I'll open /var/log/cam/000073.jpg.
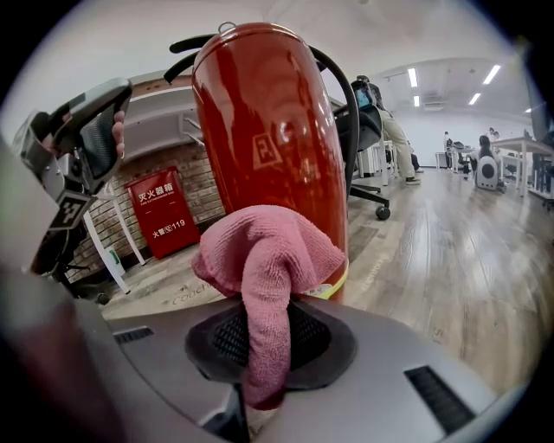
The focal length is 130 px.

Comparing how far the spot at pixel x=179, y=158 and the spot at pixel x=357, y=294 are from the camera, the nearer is the spot at pixel x=357, y=294.
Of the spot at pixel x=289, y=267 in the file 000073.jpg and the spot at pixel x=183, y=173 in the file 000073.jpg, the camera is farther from the spot at pixel x=183, y=173 in the file 000073.jpg.
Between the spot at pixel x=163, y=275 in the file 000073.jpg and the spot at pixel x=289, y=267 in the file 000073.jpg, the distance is 71.1cm.
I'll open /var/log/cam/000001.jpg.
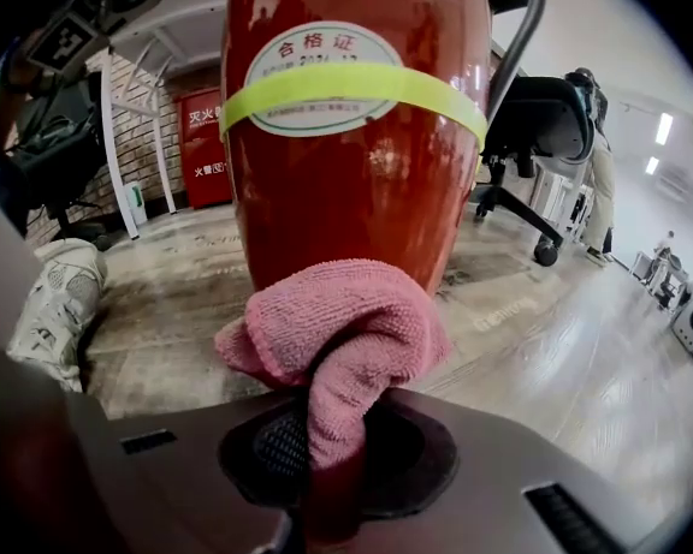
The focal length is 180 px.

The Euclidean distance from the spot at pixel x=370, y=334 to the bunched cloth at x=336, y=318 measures 1.8cm.
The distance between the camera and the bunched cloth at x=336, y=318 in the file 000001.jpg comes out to 7.3cm.
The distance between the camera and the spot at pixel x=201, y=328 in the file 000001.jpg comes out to 14.9cm.
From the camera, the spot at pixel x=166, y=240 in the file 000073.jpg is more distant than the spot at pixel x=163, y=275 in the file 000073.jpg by 19.0cm.
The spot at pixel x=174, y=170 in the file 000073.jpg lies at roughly 64.7cm from the camera.
